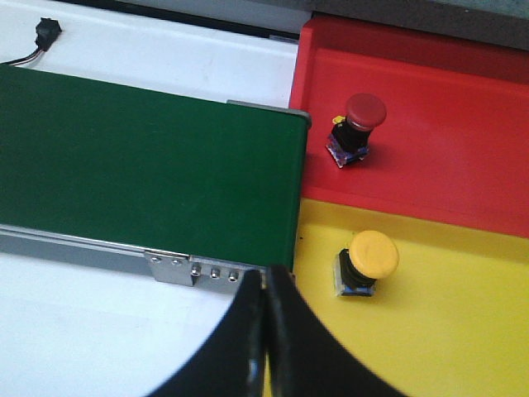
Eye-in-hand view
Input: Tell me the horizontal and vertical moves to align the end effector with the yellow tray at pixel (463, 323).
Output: Right 17.2 cm; down 16.6 cm.
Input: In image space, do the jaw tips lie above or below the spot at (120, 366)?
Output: Above.
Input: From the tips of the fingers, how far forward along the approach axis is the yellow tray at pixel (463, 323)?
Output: Approx. 19.9 cm.
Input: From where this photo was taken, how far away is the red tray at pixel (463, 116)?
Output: Approx. 48.0 cm.
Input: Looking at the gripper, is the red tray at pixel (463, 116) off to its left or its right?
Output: Right.
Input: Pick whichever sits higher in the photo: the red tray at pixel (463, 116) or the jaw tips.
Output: The red tray at pixel (463, 116).
